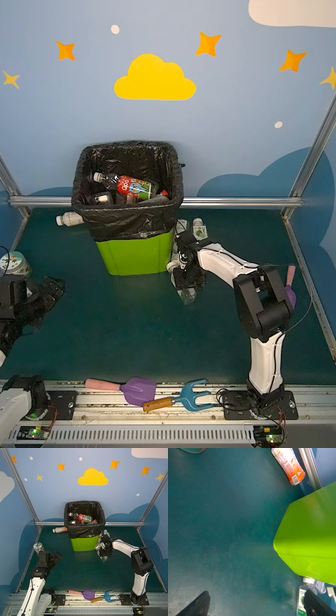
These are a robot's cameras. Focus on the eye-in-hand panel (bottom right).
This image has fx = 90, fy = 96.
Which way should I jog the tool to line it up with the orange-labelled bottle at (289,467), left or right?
right
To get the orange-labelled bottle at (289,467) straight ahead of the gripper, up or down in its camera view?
up
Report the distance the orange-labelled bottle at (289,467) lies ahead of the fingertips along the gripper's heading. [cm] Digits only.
36.3
